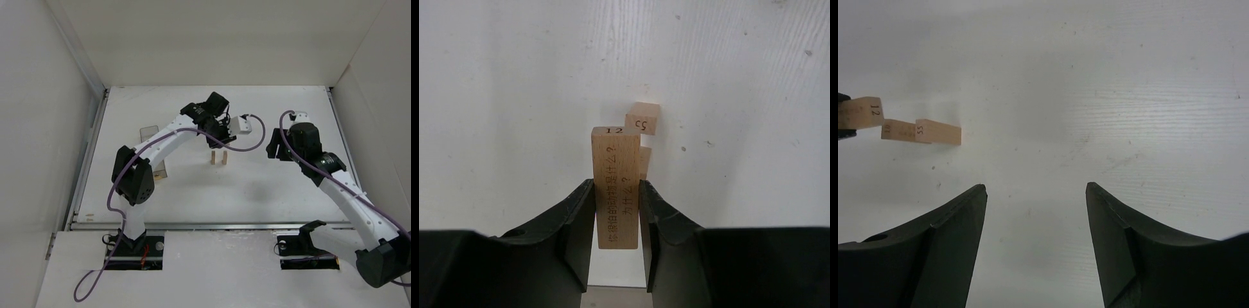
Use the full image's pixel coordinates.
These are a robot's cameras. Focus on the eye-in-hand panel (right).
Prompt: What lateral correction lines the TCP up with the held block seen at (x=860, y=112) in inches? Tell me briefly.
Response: Close to 6.0 in left.

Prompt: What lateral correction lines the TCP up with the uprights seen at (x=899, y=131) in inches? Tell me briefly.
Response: Close to 6.8 in left.

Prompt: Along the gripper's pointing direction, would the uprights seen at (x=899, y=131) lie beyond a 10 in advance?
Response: No

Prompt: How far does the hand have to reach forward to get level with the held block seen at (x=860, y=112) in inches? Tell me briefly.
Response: 3.4 in in the pointing direction.

